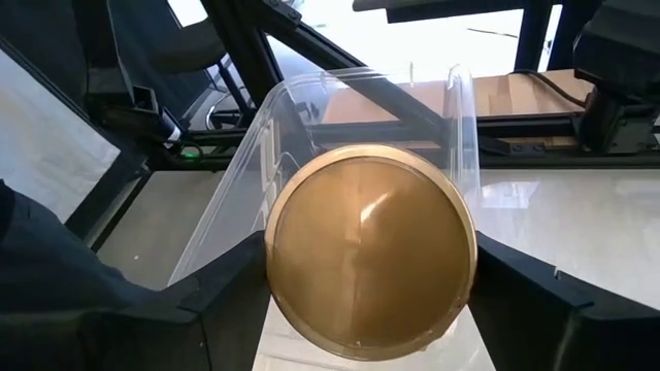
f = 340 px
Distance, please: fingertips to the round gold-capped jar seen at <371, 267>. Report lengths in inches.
0.7 in
